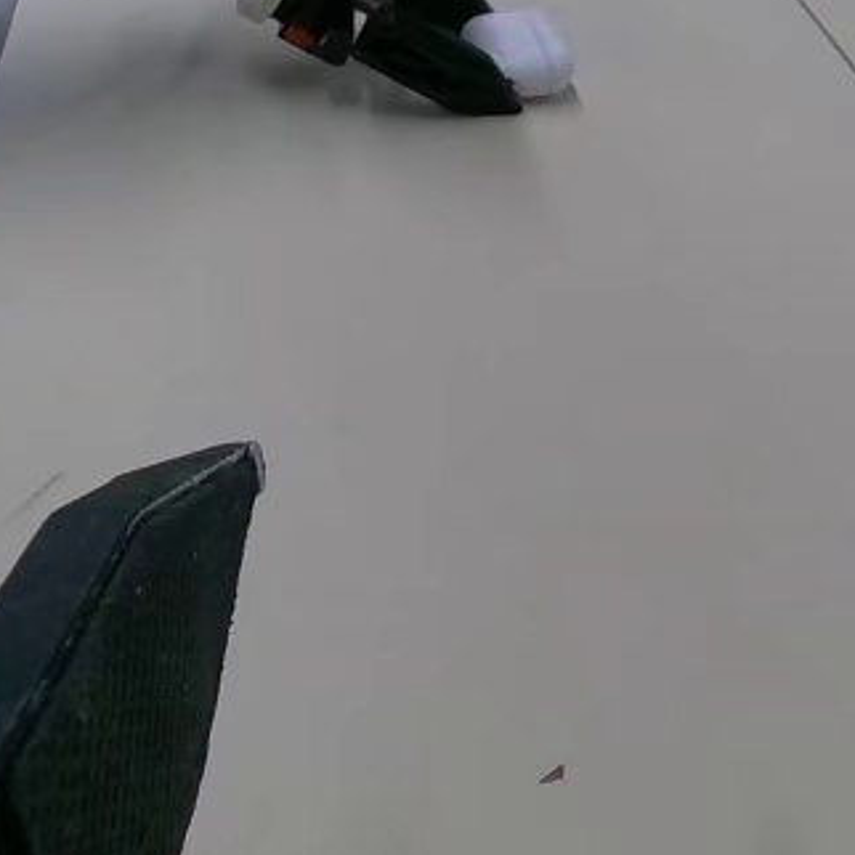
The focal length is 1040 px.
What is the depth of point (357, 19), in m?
0.421
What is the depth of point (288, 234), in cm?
37.6
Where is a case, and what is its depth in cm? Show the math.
Position in the image: (529, 49)
Edges: (492, 14), (564, 89)
Apparent size = sqrt((564 - 492)^2 + (89 - 14)^2) = 104 px
Physical size: about 4.6 cm
Depth = focal length * physical size / apparent size = 1040 * 4.6 / 104 = 46.0 cm
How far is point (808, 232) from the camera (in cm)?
42.2
